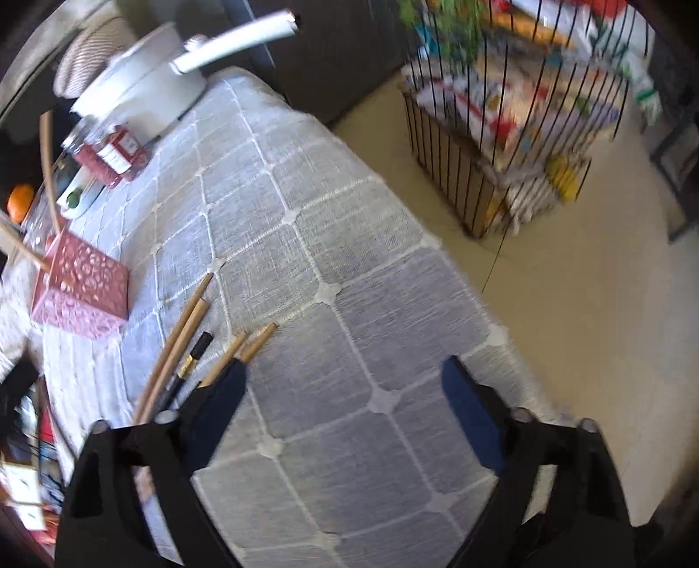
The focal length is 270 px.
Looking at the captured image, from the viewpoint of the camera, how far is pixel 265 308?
0.17 m

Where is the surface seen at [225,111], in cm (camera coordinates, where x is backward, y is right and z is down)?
(-29.8, -17.1, -25.6)

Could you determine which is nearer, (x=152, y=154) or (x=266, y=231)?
(x=266, y=231)

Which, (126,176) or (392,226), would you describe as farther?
(126,176)

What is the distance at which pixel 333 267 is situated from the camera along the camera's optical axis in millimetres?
173

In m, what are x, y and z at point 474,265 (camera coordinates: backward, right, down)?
(-0.490, 0.258, -0.046)

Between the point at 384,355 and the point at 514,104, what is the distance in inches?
11.69

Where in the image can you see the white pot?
[144, 83]

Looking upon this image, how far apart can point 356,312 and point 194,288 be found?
0.14 m

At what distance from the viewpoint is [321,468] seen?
0.13 metres

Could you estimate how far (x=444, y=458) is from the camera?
0.12m

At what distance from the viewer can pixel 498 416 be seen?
65 millimetres

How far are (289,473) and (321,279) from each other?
0.406 feet

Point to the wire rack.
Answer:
(502, 131)

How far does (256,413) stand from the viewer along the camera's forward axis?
14.9cm

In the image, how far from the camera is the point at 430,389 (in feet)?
0.44

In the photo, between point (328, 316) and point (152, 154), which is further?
point (152, 154)

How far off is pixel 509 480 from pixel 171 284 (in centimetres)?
25.9

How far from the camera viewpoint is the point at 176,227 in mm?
232
